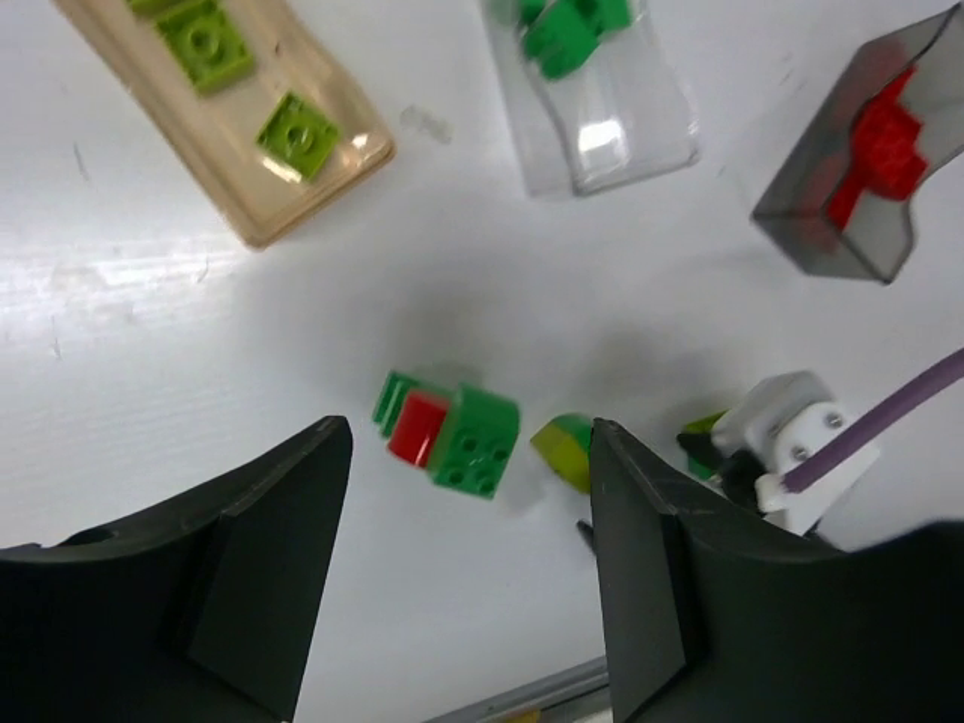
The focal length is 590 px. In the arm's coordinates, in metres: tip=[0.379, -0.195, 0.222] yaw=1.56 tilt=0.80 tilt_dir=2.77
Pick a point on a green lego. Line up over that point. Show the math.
Green lego: pixel (199, 33)
Spot straight below the gripper: (352, 346)
Error right in the image ≈ -0.071 m
Error up in the image ≈ 0.151 m
Image right, in the arm's axes = (cos(yaw), sin(yaw)) = (cos(1.56), sin(1.56)) = (0.011, 1.000)
Image up, in the arm's axes = (-sin(yaw), cos(yaw)) = (-1.000, 0.011)
Move = error right × image right + error up × image up = -0.071 × (0.011, 1.000) + 0.151 × (-1.000, 0.011) = (-0.152, -0.069) m
Target = tip + move = (0.379, -0.195) + (-0.152, -0.069) = (0.227, -0.264) m
Distance to move = √((-0.152)² + (-0.069)²) = 0.167 m
Lined up before the move (within 0.02 m)? 0.167 ≥ 0.02, so no
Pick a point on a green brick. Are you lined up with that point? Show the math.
Green brick: pixel (479, 430)
Spot straight below the gripper: (352, 346)
Error right in the image ≈ 0.044 m
Error up in the image ≈ -0.031 m
Image right, in the arm's axes = (cos(yaw), sin(yaw)) = (cos(1.56), sin(1.56)) = (0.011, 1.000)
Image up, in the arm's axes = (-sin(yaw), cos(yaw)) = (-1.000, 0.011)
Move = error right × image right + error up × image up = 0.044 × (0.011, 1.000) + (-0.031) × (-1.000, 0.011) = (0.031, 0.044) m
Target = tip + move = (0.379, -0.195) + (0.031, 0.044) = (0.410, -0.151) m
Distance to move = √(0.031² + 0.044²) = 0.054 m
Lined up (within 0.02 m)? 0.054 ≥ 0.02, so no
